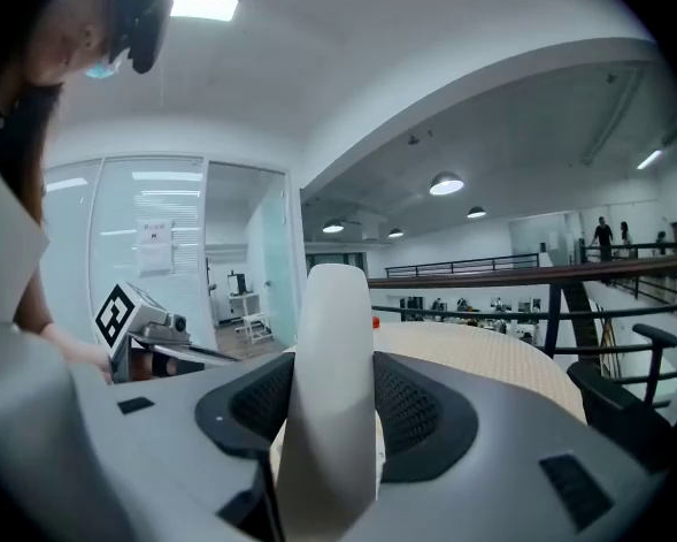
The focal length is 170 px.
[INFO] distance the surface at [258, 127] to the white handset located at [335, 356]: 261 centimeters
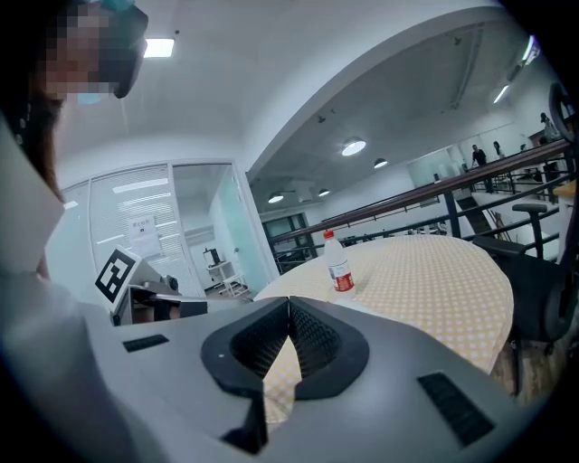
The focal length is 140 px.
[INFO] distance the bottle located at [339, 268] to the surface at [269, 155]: 190 centimeters
